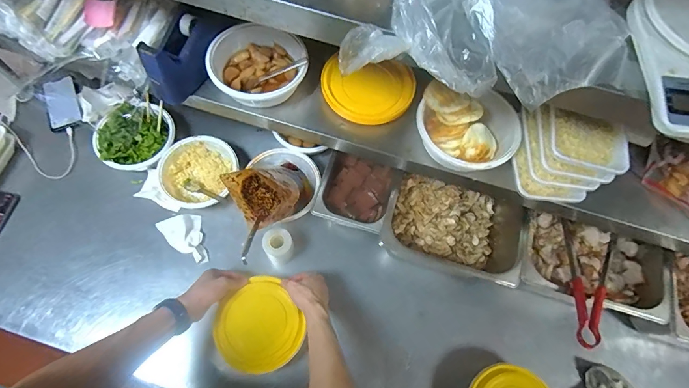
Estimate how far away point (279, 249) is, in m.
0.719
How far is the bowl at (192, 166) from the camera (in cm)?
83.4
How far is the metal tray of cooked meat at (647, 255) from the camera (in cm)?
72.3
